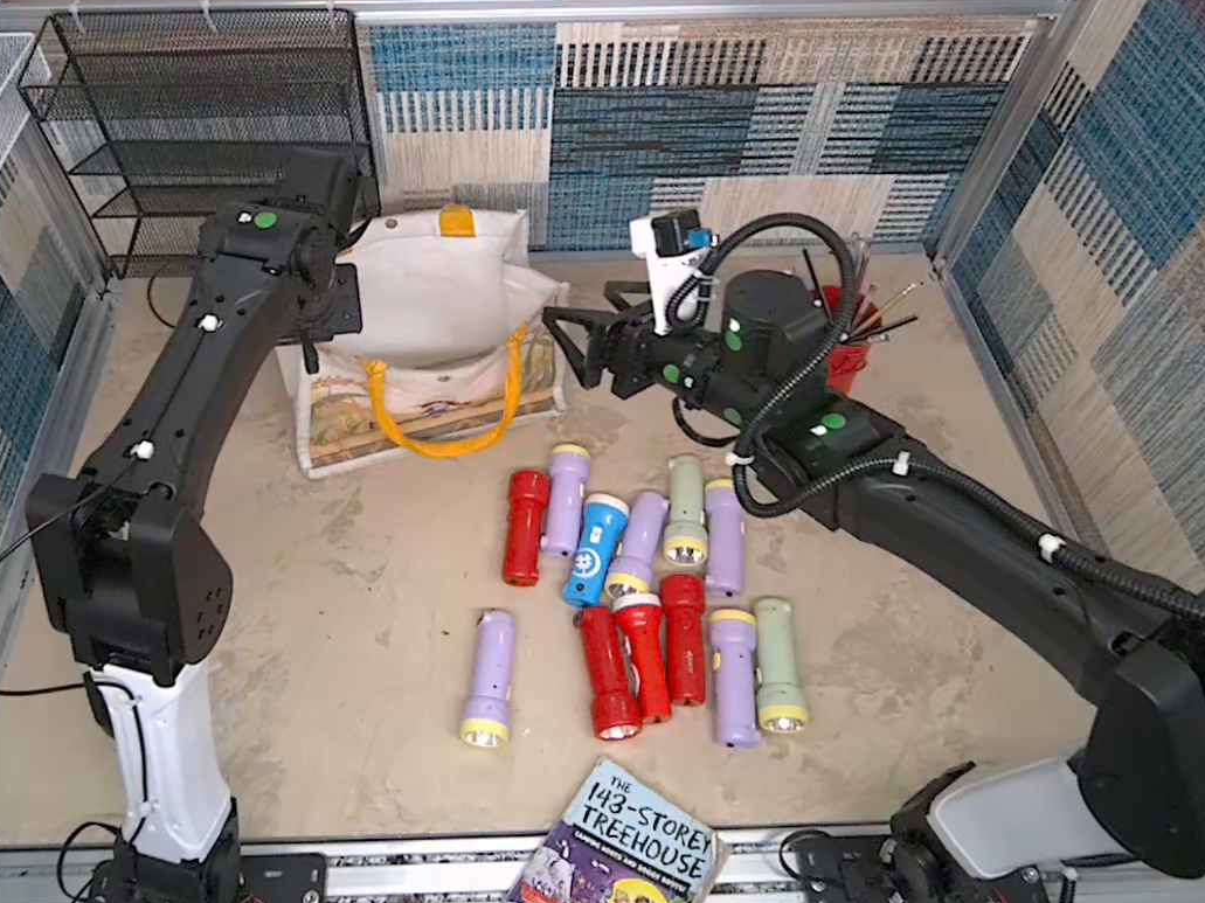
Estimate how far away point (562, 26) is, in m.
1.01
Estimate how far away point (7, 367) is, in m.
1.05
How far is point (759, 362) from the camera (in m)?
0.61
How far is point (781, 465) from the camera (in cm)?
60.2
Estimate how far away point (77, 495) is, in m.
0.50
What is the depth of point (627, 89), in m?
1.07
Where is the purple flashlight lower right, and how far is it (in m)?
(735, 645), 0.858 m
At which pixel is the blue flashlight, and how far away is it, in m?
(601, 536), 0.932 m
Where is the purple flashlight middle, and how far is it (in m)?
(631, 570), 0.907 m
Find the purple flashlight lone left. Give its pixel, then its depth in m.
(494, 624), 0.871 m
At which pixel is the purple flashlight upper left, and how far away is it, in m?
(568, 463), 0.988 m
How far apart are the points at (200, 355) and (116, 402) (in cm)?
59.5
